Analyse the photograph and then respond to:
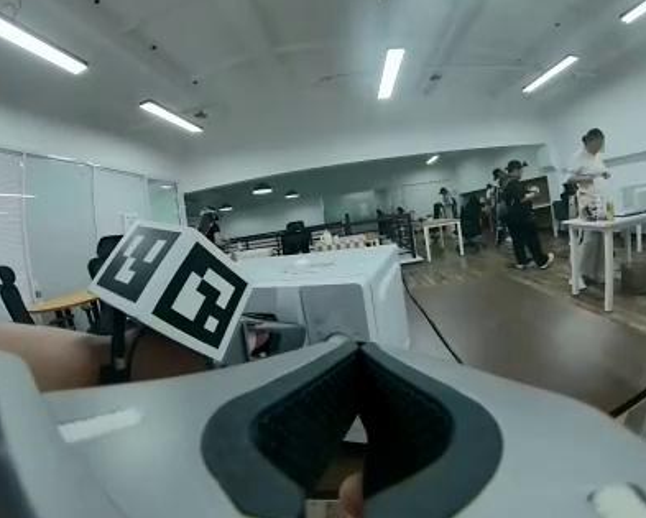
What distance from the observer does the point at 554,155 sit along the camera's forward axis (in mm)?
3596

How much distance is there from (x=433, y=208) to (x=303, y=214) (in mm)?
2960

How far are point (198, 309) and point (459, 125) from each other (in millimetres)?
5423

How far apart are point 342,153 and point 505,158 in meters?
3.68

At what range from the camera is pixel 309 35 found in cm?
267.8

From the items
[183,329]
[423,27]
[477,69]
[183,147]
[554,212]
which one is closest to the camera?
[183,329]

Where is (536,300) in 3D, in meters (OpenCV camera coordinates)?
(0.649, 0.149, 0.603)

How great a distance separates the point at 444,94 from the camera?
3.91 m

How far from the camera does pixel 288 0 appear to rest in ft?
6.71

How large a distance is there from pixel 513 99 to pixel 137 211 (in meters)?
7.90

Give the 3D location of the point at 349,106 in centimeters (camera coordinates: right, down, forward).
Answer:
(44.2, -296.2, 426.4)

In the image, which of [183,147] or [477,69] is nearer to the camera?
[477,69]

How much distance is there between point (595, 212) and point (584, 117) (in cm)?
343.6

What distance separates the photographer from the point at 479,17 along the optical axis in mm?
1873

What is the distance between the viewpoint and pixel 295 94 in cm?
420.4

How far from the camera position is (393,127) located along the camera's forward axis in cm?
425.3

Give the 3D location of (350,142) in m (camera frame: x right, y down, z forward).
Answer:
(0.499, -2.248, 4.440)

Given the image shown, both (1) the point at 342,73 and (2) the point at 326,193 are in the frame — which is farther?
(2) the point at 326,193

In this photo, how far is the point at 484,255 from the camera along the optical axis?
4.17 metres

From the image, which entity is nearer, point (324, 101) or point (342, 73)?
point (342, 73)

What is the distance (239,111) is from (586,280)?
6.43m

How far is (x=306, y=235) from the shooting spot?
4.21m

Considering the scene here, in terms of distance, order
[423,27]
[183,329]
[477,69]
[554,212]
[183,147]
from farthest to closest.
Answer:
[183,147] → [554,212] → [477,69] → [423,27] → [183,329]
